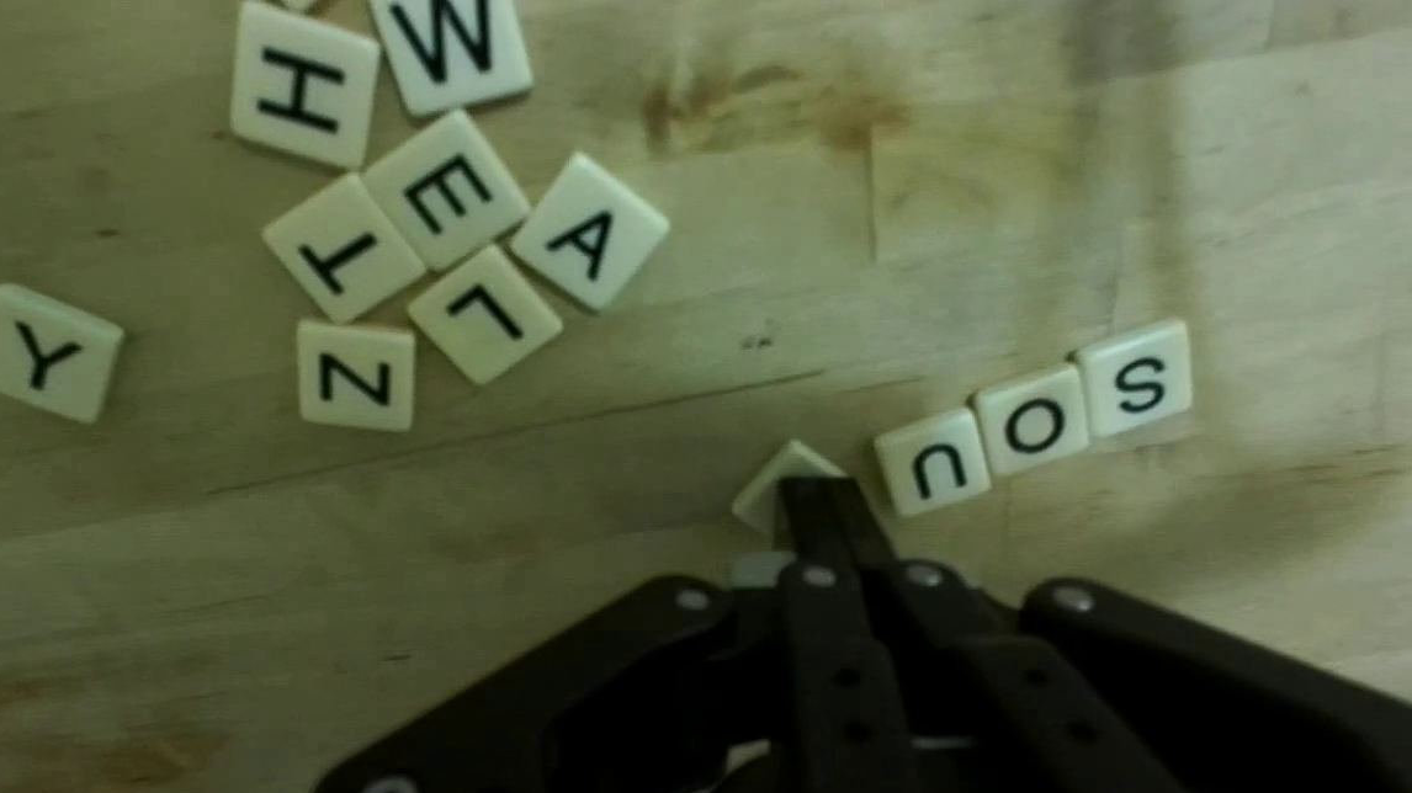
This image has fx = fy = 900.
A grasp on one of the loose tiles requires a jaw opening of about 1.9 cm.
The loose tiles lie at roughly 15.0 cm from the camera.
